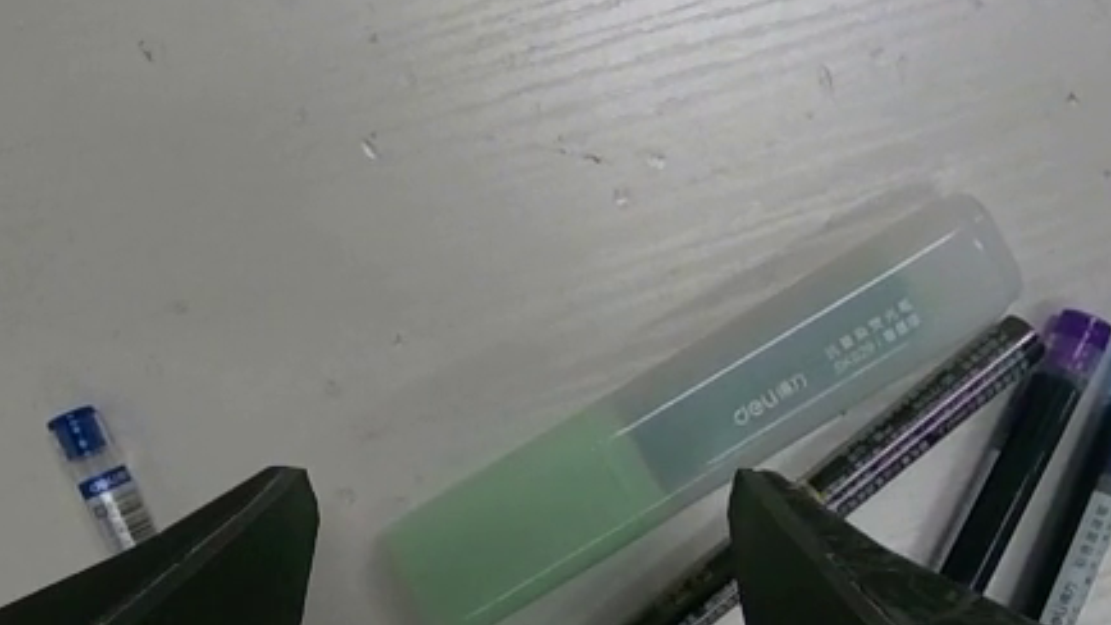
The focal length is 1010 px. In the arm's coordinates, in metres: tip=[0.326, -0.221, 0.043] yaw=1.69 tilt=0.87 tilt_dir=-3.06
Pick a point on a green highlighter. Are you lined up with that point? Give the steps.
Green highlighter: at (679, 434)
Going straight down, the gripper lands at: (519, 482)
Offset right in the image ~ 0.027 m
Offset up in the image ~ 0.007 m
Image right, in the arm's axes = (cos(yaw), sin(yaw)) = (cos(1.69), sin(1.69)) = (-0.119, 0.993)
Image up, in the arm's axes = (-sin(yaw), cos(yaw)) = (-0.993, -0.119)
Move = offset right * image right + offset up * image up = 0.027 * (-0.119, 0.993) + 0.007 * (-0.993, -0.119) = (-0.010, 0.026) m
Target = tip + move = (0.326, -0.221) + (-0.010, 0.026) = (0.316, -0.195) m
Length of the move = sqrt((-0.010)**2 + 0.026**2) = 0.028 m
Lined up (within 0.02 m)? 0.028 >= 0.02, so no
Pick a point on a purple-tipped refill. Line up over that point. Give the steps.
Purple-tipped refill: at (1025, 434)
Going straight down, the gripper lands at: (519, 482)
Offset right in the image ~ 0.091 m
Offset up in the image ~ 0.005 m
Image right, in the arm's axes = (cos(yaw), sin(yaw)) = (cos(1.69), sin(1.69)) = (-0.119, 0.993)
Image up, in the arm's axes = (-sin(yaw), cos(yaw)) = (-0.993, -0.119)
Move = offset right * image right + offset up * image up = 0.091 * (-0.119, 0.993) + 0.005 * (-0.993, -0.119) = (-0.016, 0.090) m
Target = tip + move = (0.326, -0.221) + (-0.016, 0.090) = (0.310, -0.131) m
Length of the move = sqrt((-0.016)**2 + 0.090**2) = 0.091 m
Lined up before moving (within 0.02 m)? 0.091 >= 0.02, so no
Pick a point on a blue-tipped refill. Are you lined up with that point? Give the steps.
Blue-tipped refill: at (1102, 459)
Going straight down, the gripper lands at: (519, 482)
Offset right in the image ~ 0.105 m
Offset up in the image ~ 0.001 m
Image right, in the arm's axes = (cos(yaw), sin(yaw)) = (cos(1.69), sin(1.69)) = (-0.119, 0.993)
Image up, in the arm's axes = (-sin(yaw), cos(yaw)) = (-0.993, -0.119)
Move = offset right * image right + offset up * image up = 0.105 * (-0.119, 0.993) + 0.001 * (-0.993, -0.119) = (-0.013, 0.104) m
Target = tip + move = (0.326, -0.221) + (-0.013, 0.104) = (0.313, -0.117) m
Length of the move = sqrt((-0.013)**2 + 0.104**2) = 0.105 m
Lined up (within 0.02 m)? 0.105 >= 0.02, so no
